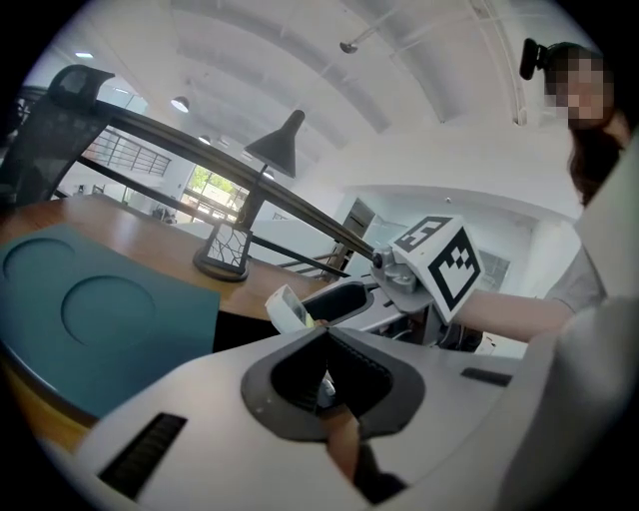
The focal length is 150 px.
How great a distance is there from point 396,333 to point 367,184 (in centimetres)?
283.1

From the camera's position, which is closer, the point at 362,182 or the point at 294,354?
the point at 294,354

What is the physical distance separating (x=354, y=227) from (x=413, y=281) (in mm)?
4547

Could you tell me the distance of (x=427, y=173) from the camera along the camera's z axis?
1600mm

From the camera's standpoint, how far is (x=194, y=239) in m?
0.377

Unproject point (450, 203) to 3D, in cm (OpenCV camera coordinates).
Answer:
(267.8, -108.6, 247.2)

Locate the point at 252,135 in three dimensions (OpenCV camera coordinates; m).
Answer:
(-2.239, -3.873, 3.833)

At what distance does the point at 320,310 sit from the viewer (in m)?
0.186

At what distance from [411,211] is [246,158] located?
218.66 inches

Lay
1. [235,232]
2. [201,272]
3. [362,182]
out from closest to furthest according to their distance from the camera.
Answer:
[201,272] → [235,232] → [362,182]

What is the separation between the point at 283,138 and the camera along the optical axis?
0.314 metres

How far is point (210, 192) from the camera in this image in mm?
3957

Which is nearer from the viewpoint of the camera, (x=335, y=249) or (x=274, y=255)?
(x=274, y=255)

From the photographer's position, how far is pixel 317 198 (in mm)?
3993

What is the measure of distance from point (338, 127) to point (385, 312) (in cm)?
437.2

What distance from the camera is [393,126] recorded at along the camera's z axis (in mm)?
2390

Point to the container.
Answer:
[286,309]

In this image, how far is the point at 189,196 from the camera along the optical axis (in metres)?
3.537
